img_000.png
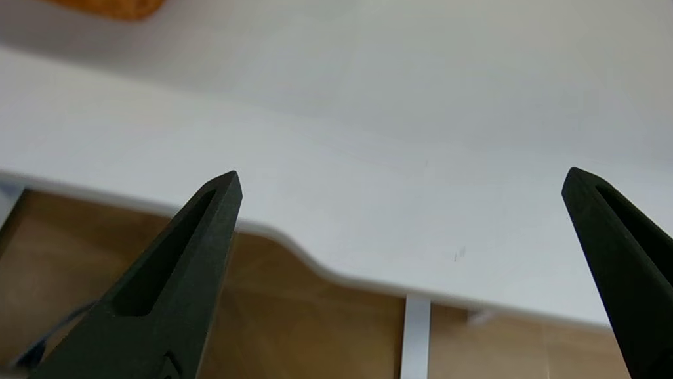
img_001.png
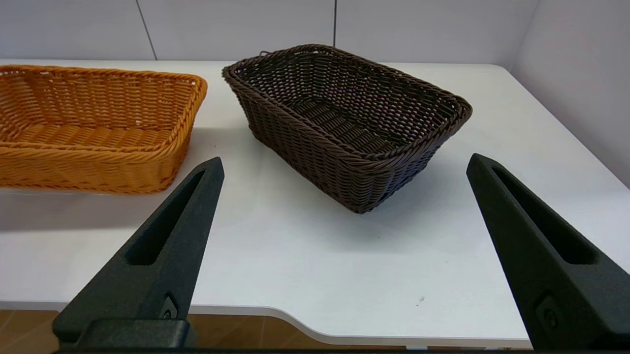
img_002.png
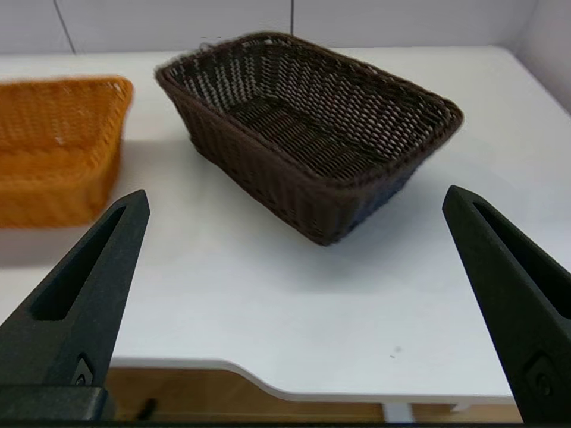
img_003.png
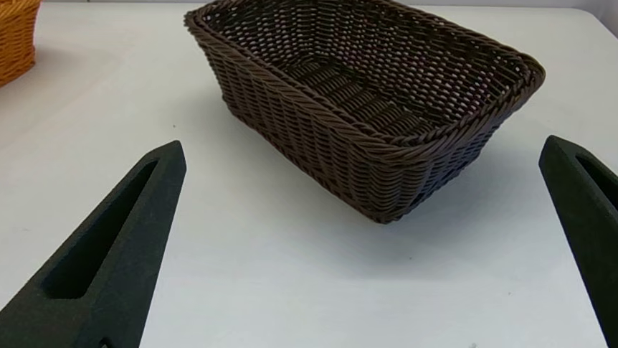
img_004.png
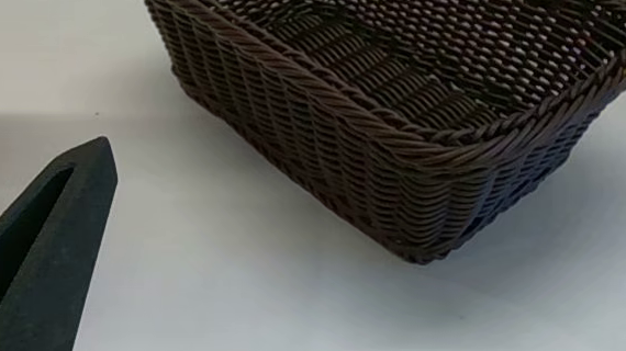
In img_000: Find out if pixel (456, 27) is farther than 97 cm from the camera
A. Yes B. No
B.

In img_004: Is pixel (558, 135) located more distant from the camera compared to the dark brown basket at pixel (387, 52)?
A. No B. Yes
A.

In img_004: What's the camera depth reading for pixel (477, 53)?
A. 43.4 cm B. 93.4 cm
A.

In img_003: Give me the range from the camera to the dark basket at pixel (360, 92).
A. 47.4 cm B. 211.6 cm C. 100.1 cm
A.

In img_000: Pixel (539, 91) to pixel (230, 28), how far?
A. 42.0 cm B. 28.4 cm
B.

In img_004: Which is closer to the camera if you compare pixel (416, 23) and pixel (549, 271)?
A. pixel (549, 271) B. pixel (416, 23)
A.

